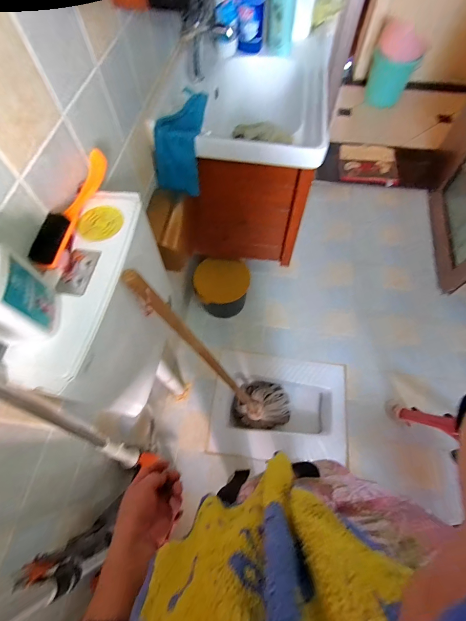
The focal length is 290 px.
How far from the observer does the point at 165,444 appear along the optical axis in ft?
3.90

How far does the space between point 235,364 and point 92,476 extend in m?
0.79

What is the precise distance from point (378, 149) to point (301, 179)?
132.5cm

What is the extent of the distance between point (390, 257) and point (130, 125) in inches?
57.12

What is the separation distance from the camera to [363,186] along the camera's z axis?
5.523 ft

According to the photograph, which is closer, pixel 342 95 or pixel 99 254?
pixel 99 254

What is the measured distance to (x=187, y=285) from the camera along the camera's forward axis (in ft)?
4.38

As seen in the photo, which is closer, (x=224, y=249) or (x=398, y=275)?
(x=224, y=249)

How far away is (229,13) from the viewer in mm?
907

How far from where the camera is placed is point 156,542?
0.35 metres

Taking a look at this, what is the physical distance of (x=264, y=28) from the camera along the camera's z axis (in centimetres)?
100.6

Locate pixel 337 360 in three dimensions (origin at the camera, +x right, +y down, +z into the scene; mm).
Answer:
(479, 230, 1323)

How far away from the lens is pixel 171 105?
821mm

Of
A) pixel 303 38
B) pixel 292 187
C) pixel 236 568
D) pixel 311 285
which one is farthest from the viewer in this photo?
pixel 311 285

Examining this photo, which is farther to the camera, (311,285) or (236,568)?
(311,285)

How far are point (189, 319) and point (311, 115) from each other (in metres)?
0.92

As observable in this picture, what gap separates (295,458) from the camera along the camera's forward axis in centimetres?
118.2

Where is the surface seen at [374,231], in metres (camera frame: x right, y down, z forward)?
(0.806, -0.449, 1.646)

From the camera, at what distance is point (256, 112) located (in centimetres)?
98.3

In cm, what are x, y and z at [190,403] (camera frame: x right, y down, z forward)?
(-18.5, 40.7, 125.8)

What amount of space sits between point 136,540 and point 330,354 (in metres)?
1.16

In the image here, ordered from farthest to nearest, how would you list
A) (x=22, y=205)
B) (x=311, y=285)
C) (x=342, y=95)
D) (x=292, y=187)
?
(x=342, y=95)
(x=311, y=285)
(x=292, y=187)
(x=22, y=205)

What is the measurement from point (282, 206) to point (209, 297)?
0.51 meters
